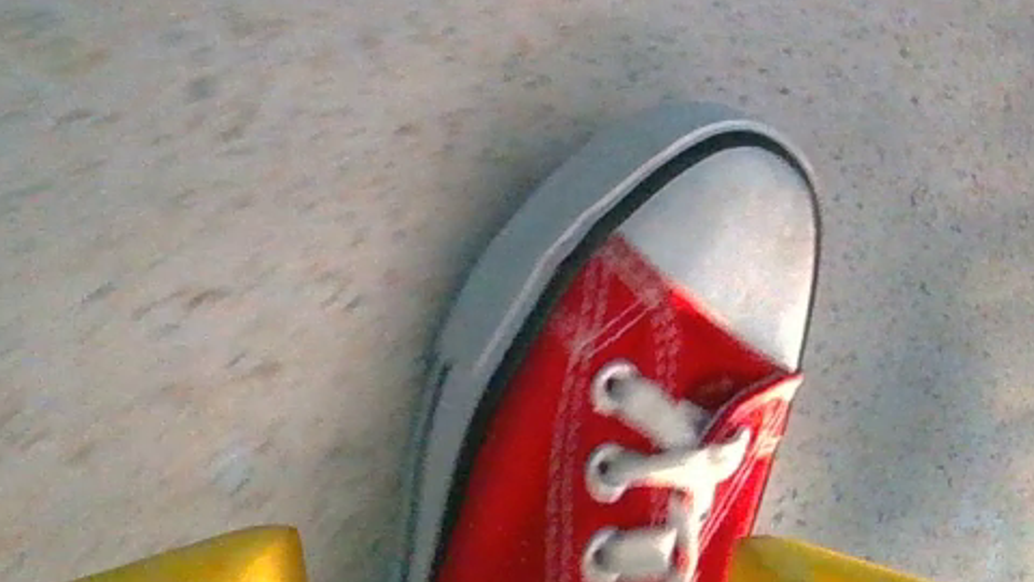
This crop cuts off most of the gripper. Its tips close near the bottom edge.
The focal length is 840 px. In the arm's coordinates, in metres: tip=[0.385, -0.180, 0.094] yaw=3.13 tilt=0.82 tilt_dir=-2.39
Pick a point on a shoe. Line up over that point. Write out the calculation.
Shoe: pixel (617, 358)
Going straight down, the gripper lands at: (250, 467)
Gap right in the picture ≈ 0.056 m
Gap up in the picture ≈ 0.022 m
Picture right, in the arm's axes = (cos(yaw), sin(yaw)) = (cos(3.13), sin(3.13)) = (-1.000, 0.012)
Picture up, in the arm's axes = (-sin(yaw), cos(yaw)) = (-0.012, -1.000)
Move = gap right × picture right + gap up × picture up = 0.056 × (-1.000, 0.012) + 0.022 × (-0.012, -1.000) = (-0.056, -0.021) m
Goal = tip + move = (0.385, -0.180) + (-0.056, -0.021) = (0.329, -0.201) m
Distance to move = √((-0.056)² + (-0.021)²) = 0.060 m
Already lined up (within 0.02 m)? 0.060 ≥ 0.02, so no
